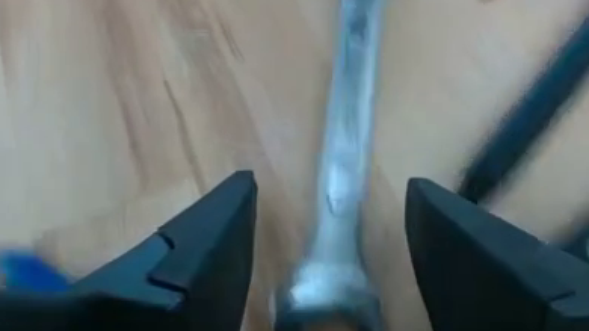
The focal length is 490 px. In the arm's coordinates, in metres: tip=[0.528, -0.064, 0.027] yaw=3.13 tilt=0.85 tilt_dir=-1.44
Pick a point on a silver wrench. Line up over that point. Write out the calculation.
Silver wrench: pixel (345, 111)
Spot straight below the gripper: (336, 211)
Error right in the picture ~ 0.004 m
Error up in the picture ~ 0.026 m
Picture right, in the arm's axes = (cos(yaw), sin(yaw)) = (cos(3.13), sin(3.13)) = (-1.000, 0.012)
Picture up, in the arm's axes = (-sin(yaw), cos(yaw)) = (-0.012, -1.000)
Move = error right * picture right + error up * picture up = 0.004 * (-1.000, 0.012) + 0.026 * (-0.012, -1.000) = (-0.004, -0.026) m
Target = tip + move = (0.528, -0.064) + (-0.004, -0.026) = (0.524, -0.090) m
Distance to move = sqrt((-0.004)**2 + (-0.026)**2) = 0.026 m
Already lined up (within 0.02 m)? 0.026 >= 0.02, so no
